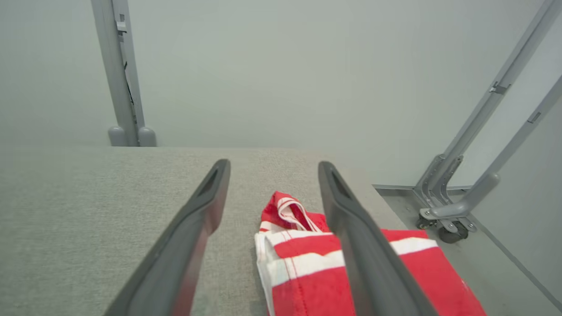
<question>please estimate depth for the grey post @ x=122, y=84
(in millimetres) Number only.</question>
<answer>509</answer>
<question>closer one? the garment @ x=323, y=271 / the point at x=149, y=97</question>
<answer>garment @ x=323, y=271</answer>
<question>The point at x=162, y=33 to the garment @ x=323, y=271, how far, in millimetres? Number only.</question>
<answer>546</answer>
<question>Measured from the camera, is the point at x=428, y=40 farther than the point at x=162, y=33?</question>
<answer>Yes.</answer>
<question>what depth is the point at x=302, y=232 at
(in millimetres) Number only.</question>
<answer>193</answer>
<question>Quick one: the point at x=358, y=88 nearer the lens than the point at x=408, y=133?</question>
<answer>Yes.</answer>
